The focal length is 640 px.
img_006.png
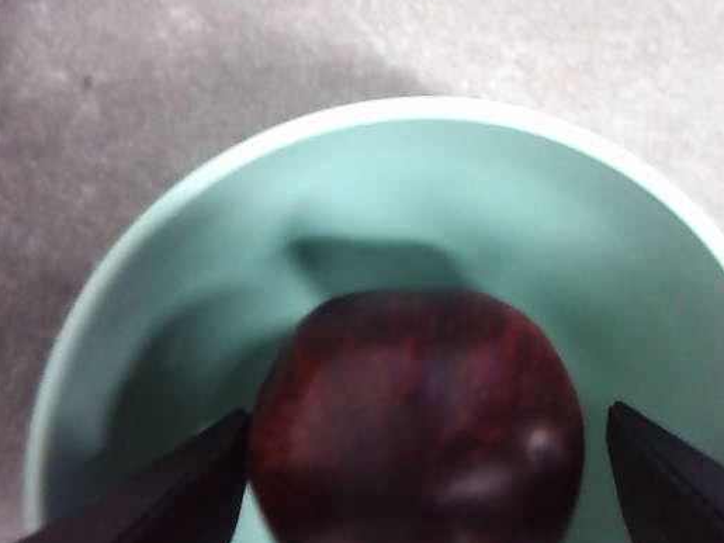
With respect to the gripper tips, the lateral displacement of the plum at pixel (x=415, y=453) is 0.3 cm to the left.
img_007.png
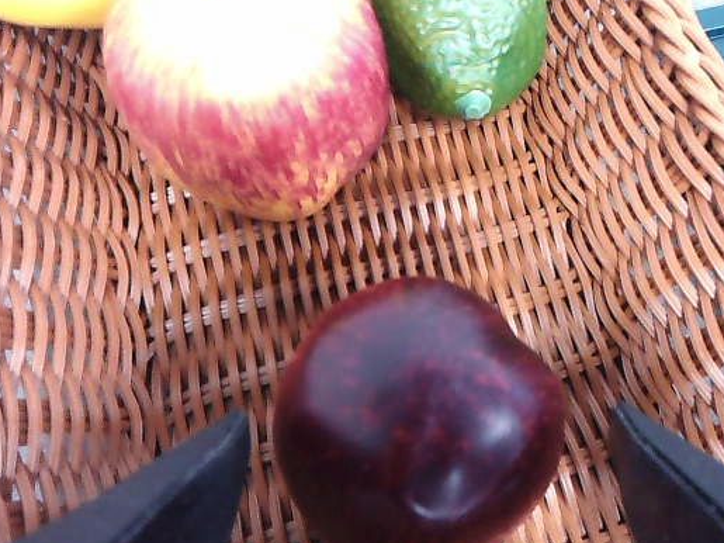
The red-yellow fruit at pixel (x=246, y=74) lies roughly 8.7 cm from the fingertips.
